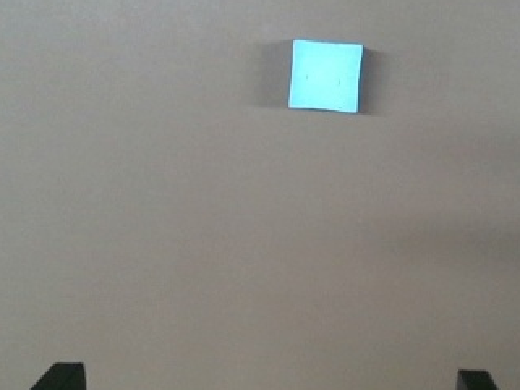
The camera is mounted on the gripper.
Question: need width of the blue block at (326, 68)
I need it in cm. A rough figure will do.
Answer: Roughly 6cm.

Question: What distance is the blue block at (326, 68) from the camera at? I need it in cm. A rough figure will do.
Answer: Around 55cm.

